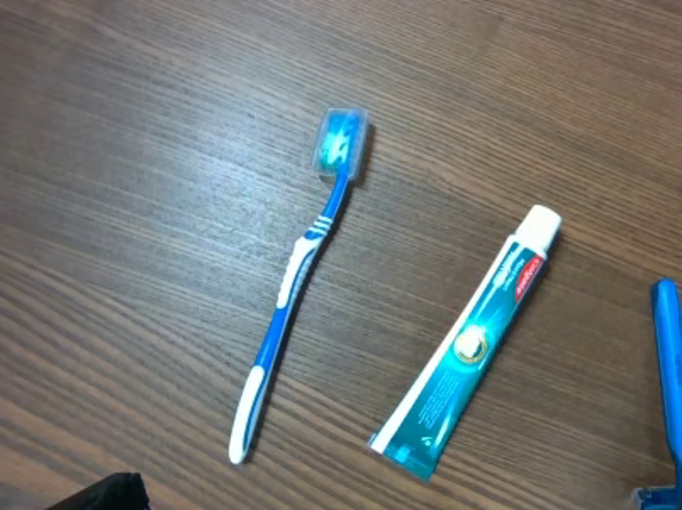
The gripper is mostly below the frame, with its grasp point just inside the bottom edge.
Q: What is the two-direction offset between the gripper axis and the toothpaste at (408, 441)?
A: Left 0.3 centimetres; down 10.5 centimetres
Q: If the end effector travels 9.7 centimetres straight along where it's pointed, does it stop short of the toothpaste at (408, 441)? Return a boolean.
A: True
